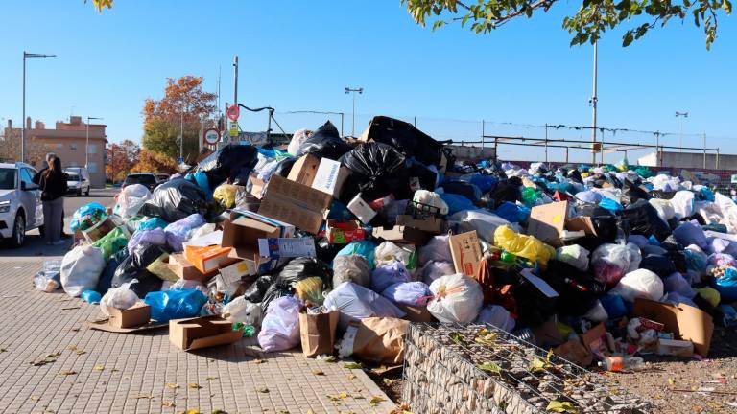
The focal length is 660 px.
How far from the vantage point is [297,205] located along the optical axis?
282 inches

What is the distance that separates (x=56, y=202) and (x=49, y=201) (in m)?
0.11

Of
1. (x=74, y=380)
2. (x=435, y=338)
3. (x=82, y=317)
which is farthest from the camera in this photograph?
(x=82, y=317)

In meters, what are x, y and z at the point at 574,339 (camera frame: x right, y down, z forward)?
(1.83, 1.18, 5.88)

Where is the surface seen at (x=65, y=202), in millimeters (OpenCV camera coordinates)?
(-12394, -177, 27000)

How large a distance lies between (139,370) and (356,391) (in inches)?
62.7

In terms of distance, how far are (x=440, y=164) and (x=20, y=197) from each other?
301 inches

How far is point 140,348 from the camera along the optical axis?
17.3 feet

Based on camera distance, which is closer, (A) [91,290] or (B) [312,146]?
(A) [91,290]

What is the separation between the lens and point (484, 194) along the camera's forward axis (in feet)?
30.0

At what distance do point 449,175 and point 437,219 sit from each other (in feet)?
10.6

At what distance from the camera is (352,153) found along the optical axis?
777 centimetres

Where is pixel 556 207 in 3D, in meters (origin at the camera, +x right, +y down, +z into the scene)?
(2.08, 0.01, 7.30)

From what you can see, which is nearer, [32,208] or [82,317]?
[82,317]

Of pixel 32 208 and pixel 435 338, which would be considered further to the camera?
pixel 32 208

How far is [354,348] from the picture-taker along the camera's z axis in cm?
502

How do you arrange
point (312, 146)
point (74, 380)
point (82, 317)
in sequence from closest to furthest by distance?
point (74, 380), point (82, 317), point (312, 146)

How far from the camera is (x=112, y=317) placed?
6.00 meters

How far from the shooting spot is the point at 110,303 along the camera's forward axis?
6.11m

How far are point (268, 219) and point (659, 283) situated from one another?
3.98 metres

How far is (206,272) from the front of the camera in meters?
6.52

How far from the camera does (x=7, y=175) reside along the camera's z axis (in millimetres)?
12070

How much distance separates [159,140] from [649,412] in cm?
5415
